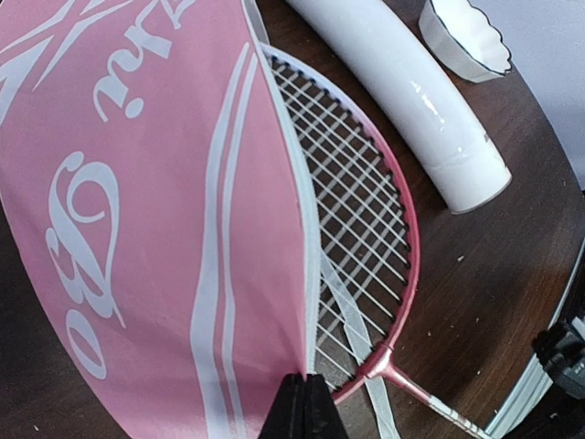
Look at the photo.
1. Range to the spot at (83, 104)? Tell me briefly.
The camera is 13.9 centimeters from the spot at (83, 104).
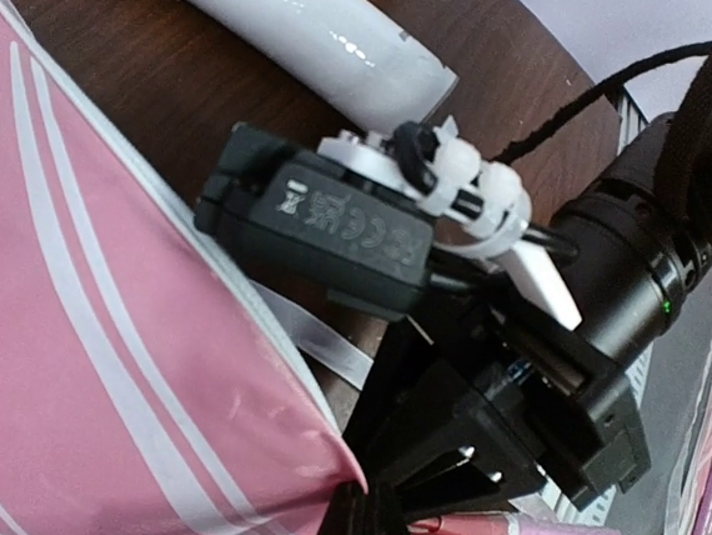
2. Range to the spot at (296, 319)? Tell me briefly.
The camera is 21.9 centimeters from the spot at (296, 319).
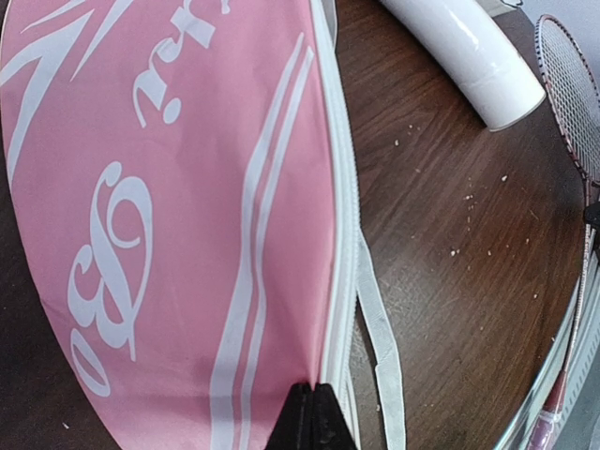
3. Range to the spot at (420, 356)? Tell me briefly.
The camera is 19.8 centimeters from the spot at (420, 356).
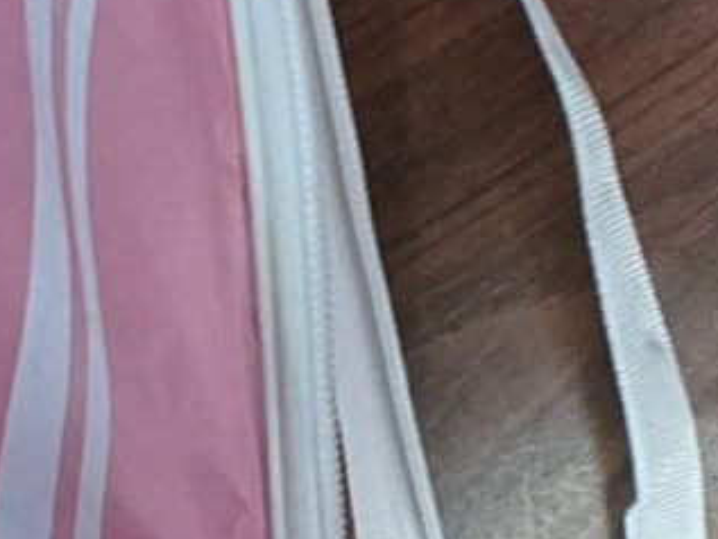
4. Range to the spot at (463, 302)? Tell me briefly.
The camera is 13.0 centimeters from the spot at (463, 302).
